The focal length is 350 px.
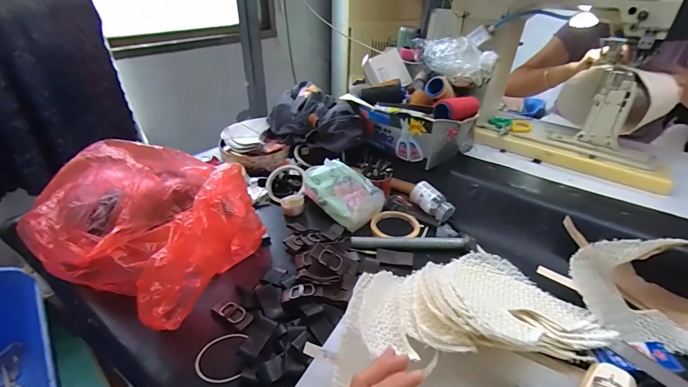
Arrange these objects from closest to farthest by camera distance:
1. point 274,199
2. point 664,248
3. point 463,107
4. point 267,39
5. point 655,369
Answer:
point 655,369 < point 664,248 < point 463,107 < point 274,199 < point 267,39

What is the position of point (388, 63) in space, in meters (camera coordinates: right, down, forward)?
(0.114, -0.334, 0.895)

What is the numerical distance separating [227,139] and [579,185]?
0.790 metres

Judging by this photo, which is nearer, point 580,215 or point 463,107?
point 580,215

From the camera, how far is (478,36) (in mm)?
831

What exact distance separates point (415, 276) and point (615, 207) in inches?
17.32

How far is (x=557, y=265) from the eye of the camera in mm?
601

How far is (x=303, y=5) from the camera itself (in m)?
1.998

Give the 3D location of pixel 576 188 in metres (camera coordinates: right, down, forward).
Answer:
(0.465, -0.010, 0.697)

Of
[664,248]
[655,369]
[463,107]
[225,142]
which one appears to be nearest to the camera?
[655,369]

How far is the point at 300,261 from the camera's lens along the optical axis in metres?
0.577

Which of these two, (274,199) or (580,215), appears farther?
(274,199)

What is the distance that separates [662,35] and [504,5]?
31.2 cm

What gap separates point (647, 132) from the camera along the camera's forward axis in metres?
1.146

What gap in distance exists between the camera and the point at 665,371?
0.427 metres

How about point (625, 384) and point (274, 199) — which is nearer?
point (625, 384)

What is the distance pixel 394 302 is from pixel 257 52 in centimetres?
80.5

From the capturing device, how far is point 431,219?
0.704 metres

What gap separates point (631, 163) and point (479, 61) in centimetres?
39.2

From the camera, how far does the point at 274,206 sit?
29.96 inches

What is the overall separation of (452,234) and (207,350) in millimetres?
461

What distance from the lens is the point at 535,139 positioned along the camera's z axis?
33.31 inches

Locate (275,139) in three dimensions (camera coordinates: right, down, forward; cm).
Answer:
(-17.9, -14.0, 90.9)
